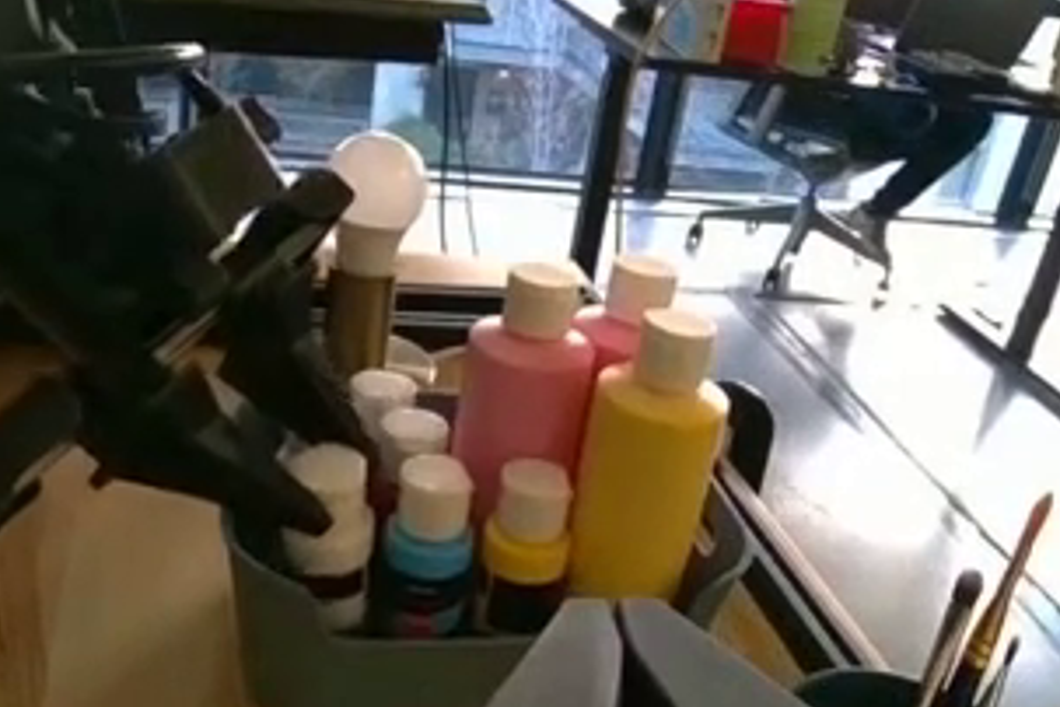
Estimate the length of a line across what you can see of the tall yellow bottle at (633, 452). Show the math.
True size ≈ 4.6 cm
Edge pixels: (587, 443), (710, 469)
Apparent size = √((710 − 587)² + (469 − 443)²) = 126 px
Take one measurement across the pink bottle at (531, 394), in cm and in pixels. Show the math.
True size ≈ 4.7 cm
Edge pixels: (464, 385), (585, 402)
Apparent size = √((585 − 464)² + (402 − 385)²) = 122 px
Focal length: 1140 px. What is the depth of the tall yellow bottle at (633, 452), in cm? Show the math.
Depth = focal length × true size ÷ apparent size = 1140 × 4.6 ÷ 126 = 41.6 cm
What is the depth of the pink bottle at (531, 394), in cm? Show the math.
Depth = focal length × true size ÷ apparent size = 1140 × 4.7 ÷ 122 = 43.9 cm
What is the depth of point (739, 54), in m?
2.32
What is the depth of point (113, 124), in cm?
34.8
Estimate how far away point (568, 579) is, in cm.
44.0
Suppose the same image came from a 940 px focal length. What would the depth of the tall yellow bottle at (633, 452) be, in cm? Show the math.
Depth = focal length × true size ÷ apparent size = 940 × 4.6 ÷ 126 = 34.3 cm
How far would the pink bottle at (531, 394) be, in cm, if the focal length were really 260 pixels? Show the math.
Depth = focal length × true size ÷ apparent size = 260 × 4.7 ÷ 122 = 10.0 cm
